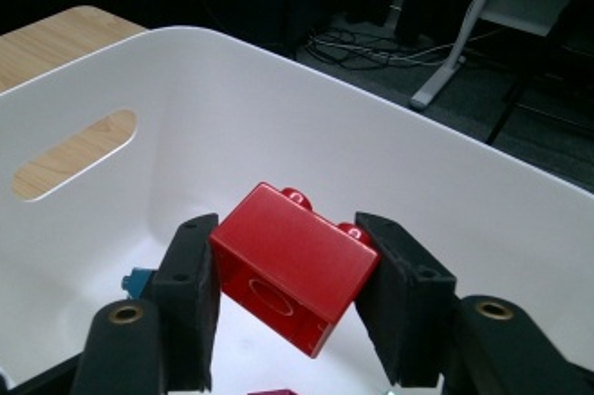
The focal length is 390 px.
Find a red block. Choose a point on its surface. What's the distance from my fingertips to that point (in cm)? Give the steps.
Where the fingertips would meet: pixel (284, 239), depth ≈ 11.2 cm
Red block: pixel (295, 260), depth ≈ 8.6 cm
Ahead = object depth - fingertip depth = 8.6 - 11.2 = -2.6 cm
Right of the fingertips ≈ 0.0 cm
Down from the fingertips ≈ 0.3 cm
Total distance = sqrt(ahead^2 + right^2 + down^2) = sqrt((-2.6)^2 + 0.0^2 + 0.3^2) = 2.6 cm
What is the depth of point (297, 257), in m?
0.086
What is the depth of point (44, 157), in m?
0.362
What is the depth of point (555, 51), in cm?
120.9
